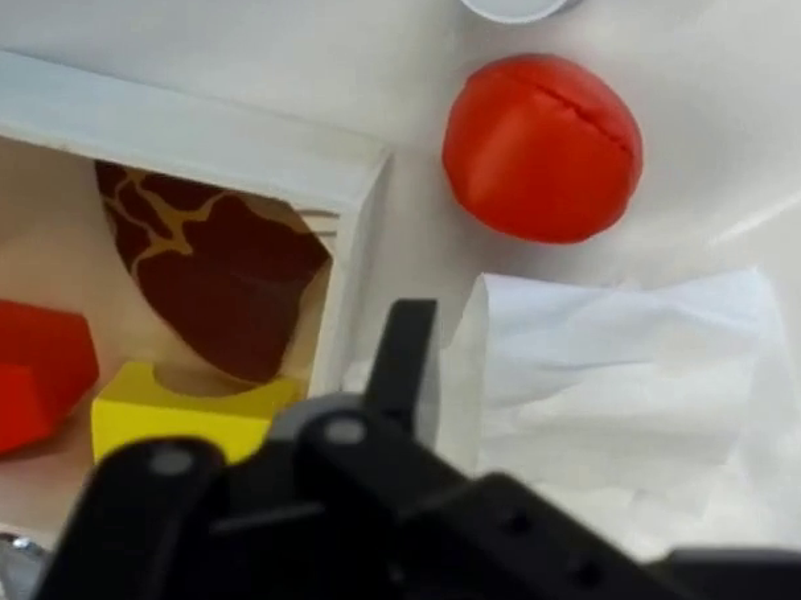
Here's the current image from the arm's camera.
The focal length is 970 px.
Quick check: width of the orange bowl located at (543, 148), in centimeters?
around 5.7 centimeters
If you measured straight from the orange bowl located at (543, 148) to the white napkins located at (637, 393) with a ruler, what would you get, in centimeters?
around 7.6 centimeters
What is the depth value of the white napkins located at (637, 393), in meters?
around 0.279 meters
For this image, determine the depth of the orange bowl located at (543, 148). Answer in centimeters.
around 26.6 centimeters
